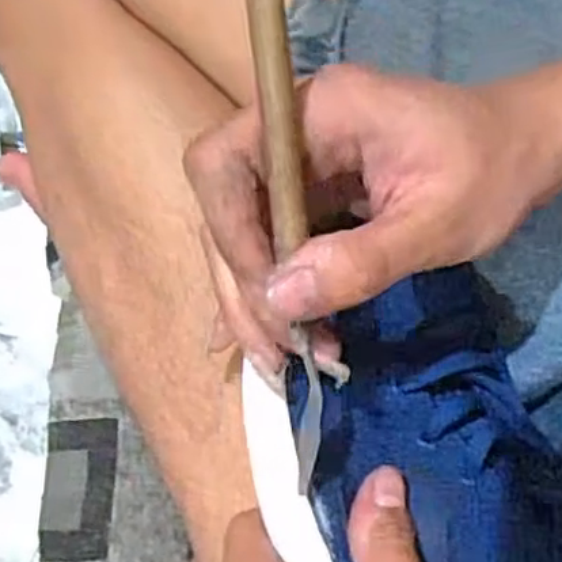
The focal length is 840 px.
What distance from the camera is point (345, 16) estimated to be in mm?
350

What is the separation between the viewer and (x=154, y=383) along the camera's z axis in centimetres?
34.4

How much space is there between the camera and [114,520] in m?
0.401

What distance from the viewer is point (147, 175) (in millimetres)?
342

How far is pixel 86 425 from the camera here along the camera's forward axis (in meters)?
0.413

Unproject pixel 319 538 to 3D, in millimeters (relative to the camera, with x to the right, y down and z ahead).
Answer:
(12, 83, 270)

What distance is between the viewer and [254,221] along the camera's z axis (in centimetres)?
23.6

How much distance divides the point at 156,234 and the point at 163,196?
0.052 ft

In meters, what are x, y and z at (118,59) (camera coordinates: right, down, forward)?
(-0.068, -0.093, 0.353)

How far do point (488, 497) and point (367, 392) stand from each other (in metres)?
0.054

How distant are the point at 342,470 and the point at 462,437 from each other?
47mm

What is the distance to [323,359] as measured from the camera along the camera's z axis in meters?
0.257

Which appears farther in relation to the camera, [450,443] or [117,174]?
[117,174]

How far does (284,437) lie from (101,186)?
0.460 ft

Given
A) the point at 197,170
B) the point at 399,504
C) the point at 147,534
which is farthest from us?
the point at 147,534

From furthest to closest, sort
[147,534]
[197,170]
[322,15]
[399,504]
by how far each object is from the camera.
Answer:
1. [147,534]
2. [322,15]
3. [399,504]
4. [197,170]

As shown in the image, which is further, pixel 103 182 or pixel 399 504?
pixel 103 182

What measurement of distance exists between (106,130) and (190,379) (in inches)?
4.34

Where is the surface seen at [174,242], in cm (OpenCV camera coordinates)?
(-4.3, -1.6, 33.8)

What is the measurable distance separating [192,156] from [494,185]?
91 mm

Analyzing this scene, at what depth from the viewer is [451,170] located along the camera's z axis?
250 mm

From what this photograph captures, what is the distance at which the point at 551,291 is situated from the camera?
349 millimetres
